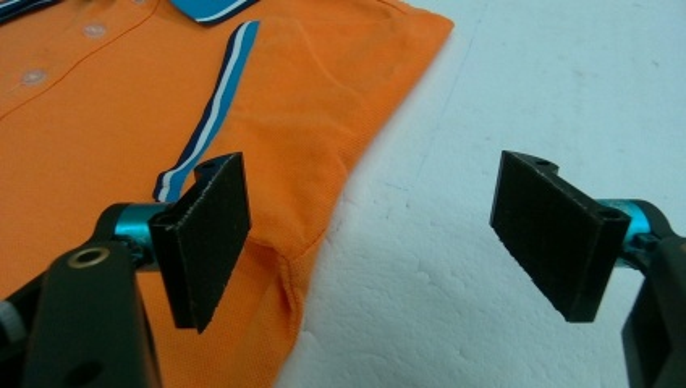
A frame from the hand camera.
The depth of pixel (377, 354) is 118 mm.
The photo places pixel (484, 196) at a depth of 152 mm.
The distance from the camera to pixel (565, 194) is 78 mm.
